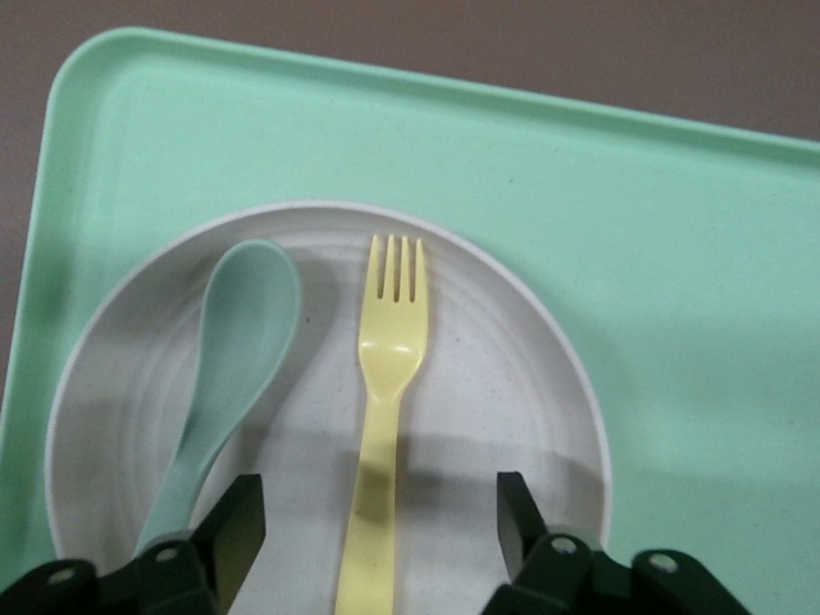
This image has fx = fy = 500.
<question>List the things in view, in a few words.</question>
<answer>Spoon, fork, plate, tray, gripper fingers</answer>
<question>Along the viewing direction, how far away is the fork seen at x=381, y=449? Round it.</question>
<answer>Somewhere near 18 centimeters.</answer>
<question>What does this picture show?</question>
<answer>A yellow fork and a pale blue-green spoon lie on a light grey plate on a mint green tray, with black gripper fingers at the bottom edge.</answer>
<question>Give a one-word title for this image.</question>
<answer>Tableware</answer>
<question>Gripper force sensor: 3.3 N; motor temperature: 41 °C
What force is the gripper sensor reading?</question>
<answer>3.3 N</answer>
